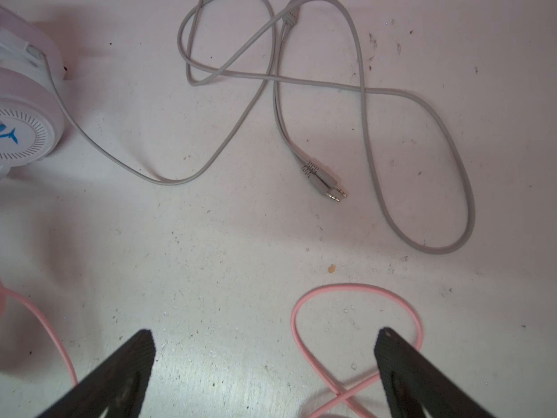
How far back from the lens is pixel column 338, row 65 in cm? 25.1
Which of these is closer to the viewer: pixel column 251, row 47 or pixel column 416, row 289? pixel column 416, row 289
Estimate the camera's range to pixel column 106, row 354. In cm, please. 22.4
